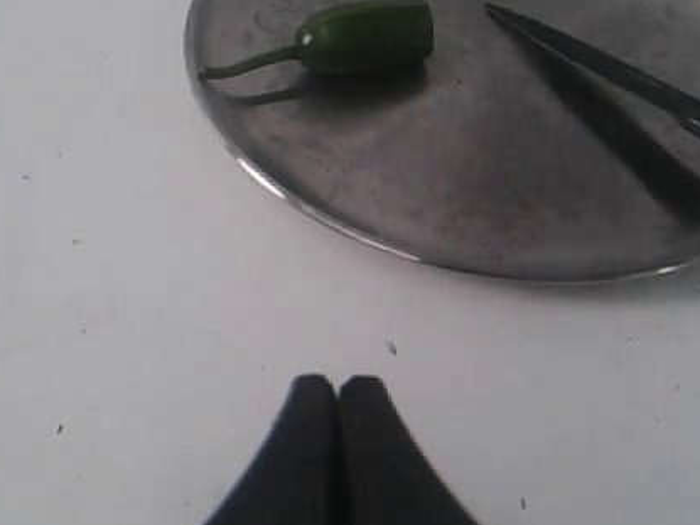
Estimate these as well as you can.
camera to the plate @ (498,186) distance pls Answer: 11.8 inches.
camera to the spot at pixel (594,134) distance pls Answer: 12.7 inches.
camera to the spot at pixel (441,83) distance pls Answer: 13.2 inches.
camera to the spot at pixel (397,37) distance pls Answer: 13.0 inches.
